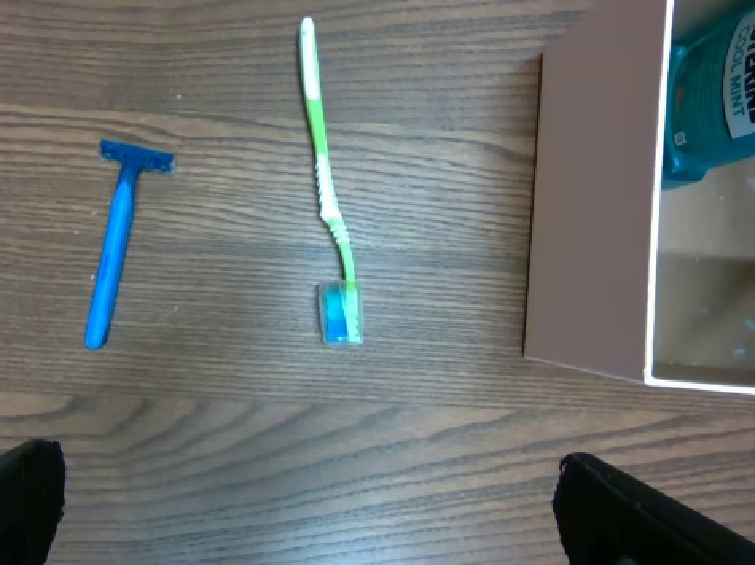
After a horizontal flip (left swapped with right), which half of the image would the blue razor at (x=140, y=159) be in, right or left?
right

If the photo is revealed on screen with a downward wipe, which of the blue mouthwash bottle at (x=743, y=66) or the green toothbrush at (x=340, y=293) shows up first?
the blue mouthwash bottle

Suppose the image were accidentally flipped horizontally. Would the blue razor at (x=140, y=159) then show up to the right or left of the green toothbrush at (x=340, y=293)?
right

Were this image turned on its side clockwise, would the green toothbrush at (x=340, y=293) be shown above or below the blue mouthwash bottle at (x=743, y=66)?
above

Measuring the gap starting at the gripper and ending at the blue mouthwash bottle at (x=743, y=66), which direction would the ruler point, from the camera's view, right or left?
right

